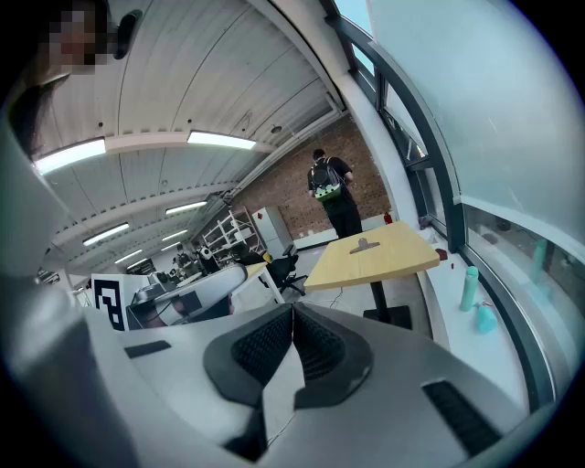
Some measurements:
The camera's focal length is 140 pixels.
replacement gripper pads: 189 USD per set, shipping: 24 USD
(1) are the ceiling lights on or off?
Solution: They're on.
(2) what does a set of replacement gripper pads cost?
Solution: A set of replacement gripper pads costs 189 USD.
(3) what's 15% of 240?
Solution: 15% of 240 is 36.
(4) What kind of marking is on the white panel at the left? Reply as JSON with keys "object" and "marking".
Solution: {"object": "white panel", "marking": "black square fiducial-style pattern"}
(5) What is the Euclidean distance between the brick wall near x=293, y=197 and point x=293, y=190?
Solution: roughly 0.18 m
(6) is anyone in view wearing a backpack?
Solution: Yes, one person is.
